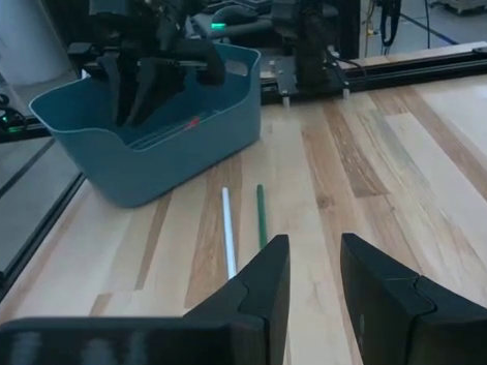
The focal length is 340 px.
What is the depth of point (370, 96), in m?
0.594
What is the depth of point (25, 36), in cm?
310.7
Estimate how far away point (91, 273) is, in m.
0.338
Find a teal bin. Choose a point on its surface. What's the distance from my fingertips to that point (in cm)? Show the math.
Where the fingertips would meet: at (316, 245), depth ≈ 10.9 cm
Teal bin: at (135, 160), depth ≈ 37.0 cm
Forward = object depth − fingertip depth = 37.0 − 10.9 = 26.1 cm
Right of the fingertips ≈ -17.4 cm
Down from the fingertips ≈ -4.9 cm
Straight-line distance = √(forward² + right² + down²) = √(26.1² + (-17.4)² + (-4.9)²) = 31.7 cm
